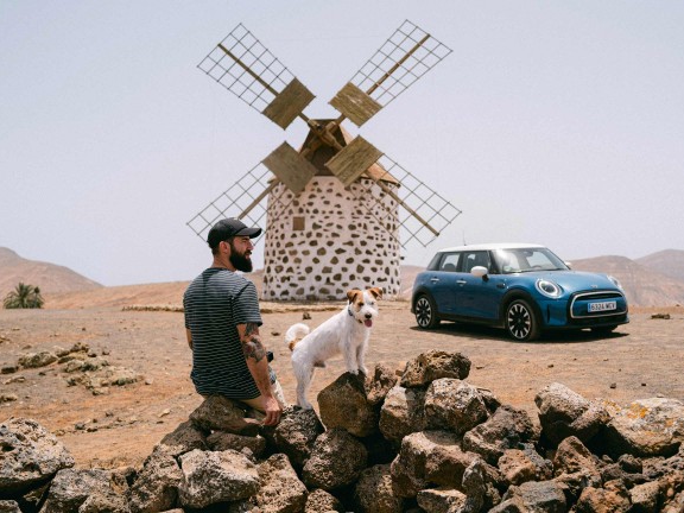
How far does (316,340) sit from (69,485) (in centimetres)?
249

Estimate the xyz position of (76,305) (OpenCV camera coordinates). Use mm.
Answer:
(-18322, 3401, 46572)

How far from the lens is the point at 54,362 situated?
12468 mm

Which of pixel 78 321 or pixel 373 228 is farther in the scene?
pixel 373 228

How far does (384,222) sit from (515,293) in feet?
39.2

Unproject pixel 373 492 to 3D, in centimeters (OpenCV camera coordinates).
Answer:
(28, 211, 596)

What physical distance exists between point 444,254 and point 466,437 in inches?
331

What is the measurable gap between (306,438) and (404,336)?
717cm

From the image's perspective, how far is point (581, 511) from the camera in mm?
4675

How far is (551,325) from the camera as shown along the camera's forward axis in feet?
37.1

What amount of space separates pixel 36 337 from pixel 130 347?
320cm

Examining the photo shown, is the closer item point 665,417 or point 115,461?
point 665,417

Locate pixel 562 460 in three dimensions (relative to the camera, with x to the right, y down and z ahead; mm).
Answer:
(1719, 1589, 5159)

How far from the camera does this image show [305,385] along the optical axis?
5952mm

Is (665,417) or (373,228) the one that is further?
(373,228)

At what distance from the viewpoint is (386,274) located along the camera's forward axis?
23.3 meters

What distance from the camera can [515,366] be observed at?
30.2 feet

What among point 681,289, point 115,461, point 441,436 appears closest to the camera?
point 441,436

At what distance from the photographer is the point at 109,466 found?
665 cm

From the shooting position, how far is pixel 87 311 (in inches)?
868

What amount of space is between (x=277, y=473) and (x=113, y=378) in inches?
228

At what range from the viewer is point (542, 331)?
459 inches

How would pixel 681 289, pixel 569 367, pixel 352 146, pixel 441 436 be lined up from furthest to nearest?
pixel 681 289 > pixel 352 146 > pixel 569 367 > pixel 441 436
